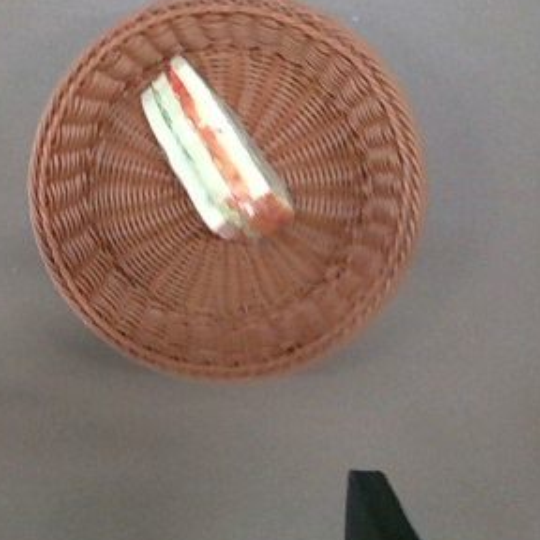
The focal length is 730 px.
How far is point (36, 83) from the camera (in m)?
0.585
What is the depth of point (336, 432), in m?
0.636
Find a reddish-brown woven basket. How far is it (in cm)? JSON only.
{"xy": [197, 304], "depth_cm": 60.2}
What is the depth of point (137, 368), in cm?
63.2
